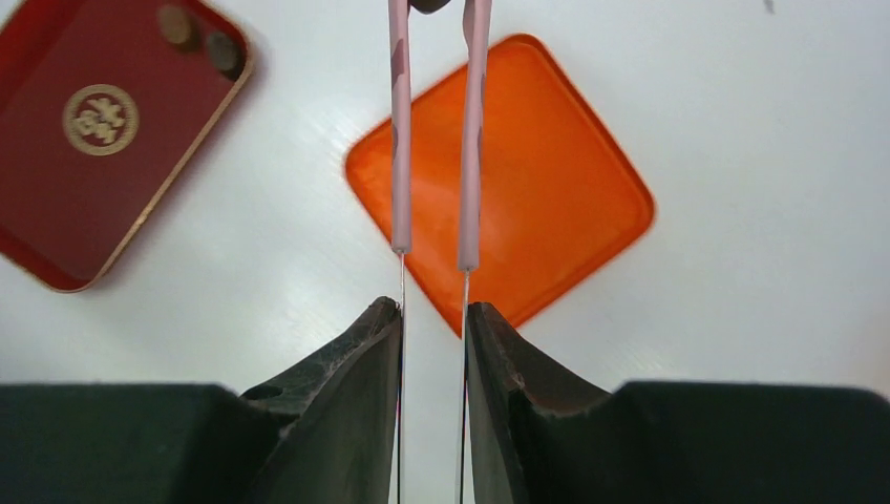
If the gold emblem were reflected across the gripper in the camera view, which side of the gripper would it end up on, right or left?
Right.
If the image were rotated by two quarter turns, would the gold emblem sit on the right or left?
Right.
